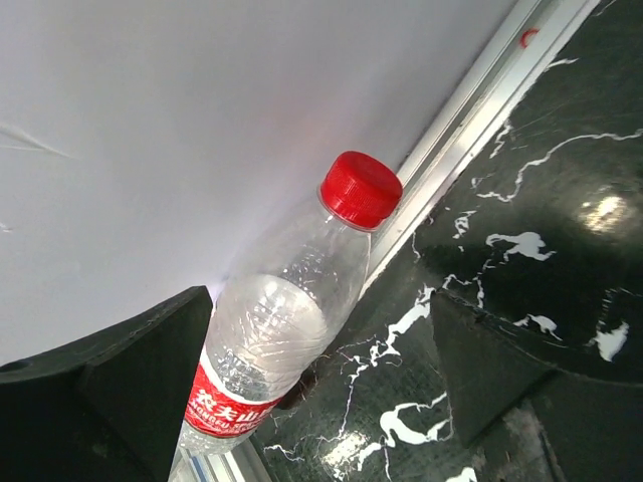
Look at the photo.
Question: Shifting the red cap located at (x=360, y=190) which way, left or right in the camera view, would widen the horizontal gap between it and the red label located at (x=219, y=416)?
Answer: Right

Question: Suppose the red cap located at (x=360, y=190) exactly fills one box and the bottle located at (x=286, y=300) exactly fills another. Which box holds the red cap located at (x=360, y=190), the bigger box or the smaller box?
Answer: The smaller box

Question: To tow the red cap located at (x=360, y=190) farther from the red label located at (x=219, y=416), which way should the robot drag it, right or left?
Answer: Right

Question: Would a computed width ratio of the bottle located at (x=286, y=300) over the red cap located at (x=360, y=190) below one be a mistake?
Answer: Yes

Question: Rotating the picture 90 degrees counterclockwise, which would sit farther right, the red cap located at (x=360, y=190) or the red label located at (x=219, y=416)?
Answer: The red label

